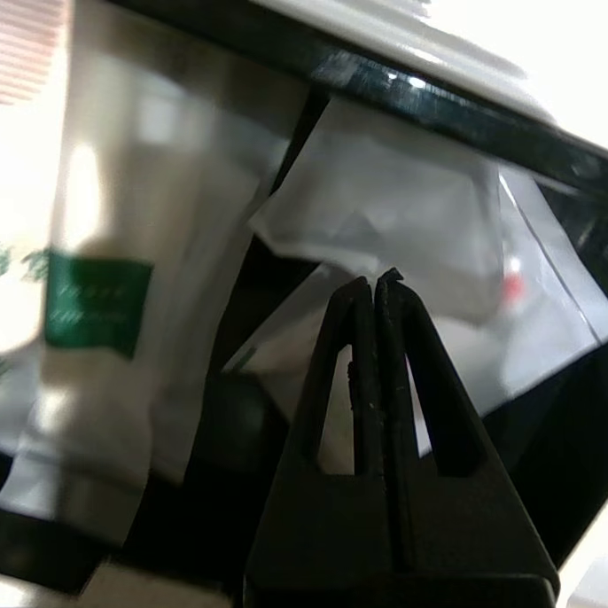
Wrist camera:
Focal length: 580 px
Operator: Any idea how wide the green label is, in centimetres?
Robot: 2.4 centimeters
